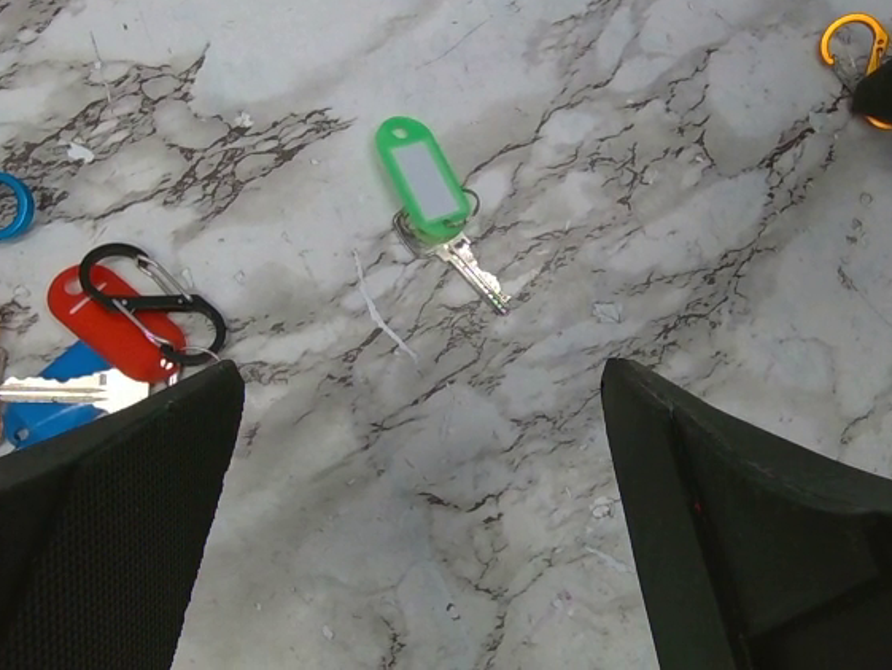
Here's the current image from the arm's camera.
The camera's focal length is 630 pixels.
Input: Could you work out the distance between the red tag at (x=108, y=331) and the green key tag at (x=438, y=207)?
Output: About 11.3 cm
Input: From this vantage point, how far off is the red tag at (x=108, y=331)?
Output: About 19.4 cm
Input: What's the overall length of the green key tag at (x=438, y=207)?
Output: About 4.9 cm
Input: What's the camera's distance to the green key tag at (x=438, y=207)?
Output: About 21.7 cm
